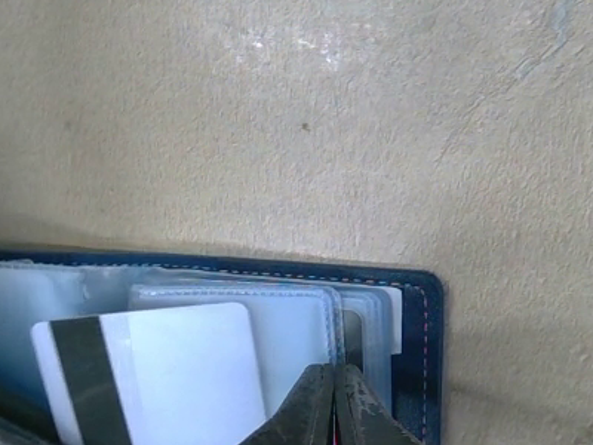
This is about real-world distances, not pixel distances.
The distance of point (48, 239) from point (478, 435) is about 13 cm.
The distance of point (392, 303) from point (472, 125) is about 4 cm.
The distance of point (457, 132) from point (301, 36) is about 4 cm.
